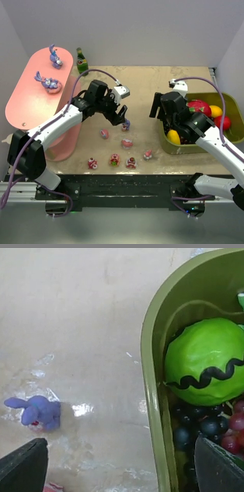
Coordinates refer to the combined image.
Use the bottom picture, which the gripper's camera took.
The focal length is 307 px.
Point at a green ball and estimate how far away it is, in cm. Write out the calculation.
Pixel: (210, 361)
Edges: (209, 319), (209, 406)
Size in pixels = 406 − 319 = 87 px
True size ≈ 7.6 cm
Distance = focal length × true size / size in pixels = 307 × 7.6 / 87 = 26.8 cm
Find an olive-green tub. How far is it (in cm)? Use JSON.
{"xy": [155, 372], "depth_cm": 23.0}
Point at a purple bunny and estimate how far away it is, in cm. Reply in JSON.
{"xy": [35, 410], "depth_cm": 34.2}
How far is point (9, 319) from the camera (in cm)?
44.0
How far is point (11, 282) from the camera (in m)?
0.446
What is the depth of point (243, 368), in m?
0.254
